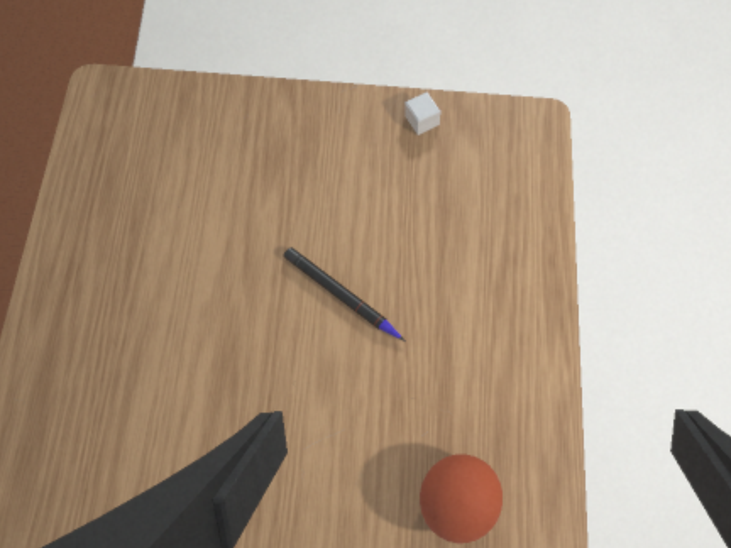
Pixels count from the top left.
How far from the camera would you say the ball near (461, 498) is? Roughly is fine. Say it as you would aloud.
thirty-three centimetres
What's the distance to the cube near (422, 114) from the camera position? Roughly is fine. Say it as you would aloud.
forty-five centimetres
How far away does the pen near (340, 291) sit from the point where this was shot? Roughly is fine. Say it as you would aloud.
forty-two centimetres
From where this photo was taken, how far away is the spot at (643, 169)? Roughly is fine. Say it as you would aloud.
forty-four centimetres
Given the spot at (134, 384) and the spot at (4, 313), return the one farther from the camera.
the spot at (4, 313)
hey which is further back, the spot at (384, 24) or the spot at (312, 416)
the spot at (384, 24)
